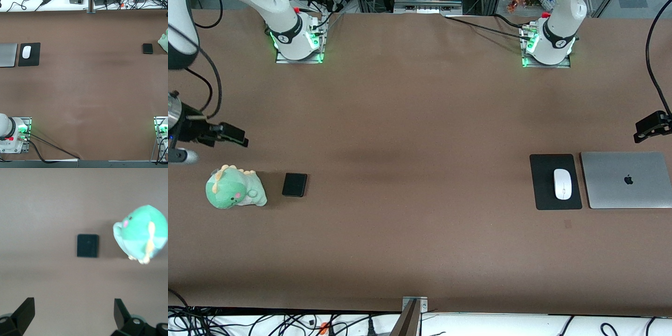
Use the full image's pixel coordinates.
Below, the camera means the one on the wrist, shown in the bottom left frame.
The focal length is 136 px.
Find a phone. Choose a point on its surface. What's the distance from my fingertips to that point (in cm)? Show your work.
Where the fingertips would meet: pixel (75, 301), depth ≈ 16.4 cm
Phone: pixel (87, 245), depth ≈ 47.8 cm
Forward = object depth − fingertip depth = 47.8 − 16.4 = 31.4 cm
Right of the fingertips ≈ 2.2 cm
Down from the fingertips ≈ -8.4 cm
Distance = √(forward² + right² + down²) = √(31.4² + 2.2² + (-8.4)²) = 32.6 cm
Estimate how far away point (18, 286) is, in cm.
55.5
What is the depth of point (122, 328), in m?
0.098
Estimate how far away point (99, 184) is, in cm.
44.1
